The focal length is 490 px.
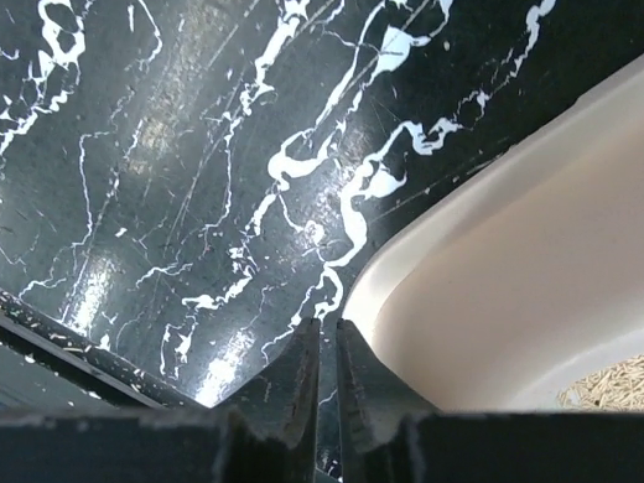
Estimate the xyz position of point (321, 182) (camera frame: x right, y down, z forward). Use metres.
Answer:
(0.000, -0.030, 0.251)

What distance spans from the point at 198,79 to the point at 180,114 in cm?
2.1

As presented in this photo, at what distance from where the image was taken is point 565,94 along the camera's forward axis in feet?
0.703

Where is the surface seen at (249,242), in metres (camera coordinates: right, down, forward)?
(-0.040, 0.001, 0.273)

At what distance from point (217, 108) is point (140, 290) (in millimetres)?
126

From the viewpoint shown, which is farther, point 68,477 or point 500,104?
point 500,104

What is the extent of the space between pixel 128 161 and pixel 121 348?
13.2cm

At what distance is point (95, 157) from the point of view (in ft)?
0.882

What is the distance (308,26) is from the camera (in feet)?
0.731

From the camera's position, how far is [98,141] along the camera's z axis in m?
0.265

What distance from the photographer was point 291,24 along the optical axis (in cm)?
22.4

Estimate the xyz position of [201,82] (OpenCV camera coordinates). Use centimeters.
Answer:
(-5.9, -7.7, 24.2)

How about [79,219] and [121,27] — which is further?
[79,219]

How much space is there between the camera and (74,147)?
0.269m

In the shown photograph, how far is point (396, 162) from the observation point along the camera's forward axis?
0.788 feet

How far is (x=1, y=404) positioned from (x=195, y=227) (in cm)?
23.2

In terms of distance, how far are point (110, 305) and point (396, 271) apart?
212mm

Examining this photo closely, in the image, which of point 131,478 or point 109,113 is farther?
point 109,113

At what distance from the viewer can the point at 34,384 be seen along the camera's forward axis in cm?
35.0

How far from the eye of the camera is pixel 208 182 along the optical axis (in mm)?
263

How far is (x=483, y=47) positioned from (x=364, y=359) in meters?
0.164

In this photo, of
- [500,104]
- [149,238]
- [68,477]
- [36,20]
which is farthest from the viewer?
[149,238]

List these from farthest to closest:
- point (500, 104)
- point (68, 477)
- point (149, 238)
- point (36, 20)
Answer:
point (149, 238) > point (36, 20) > point (500, 104) > point (68, 477)
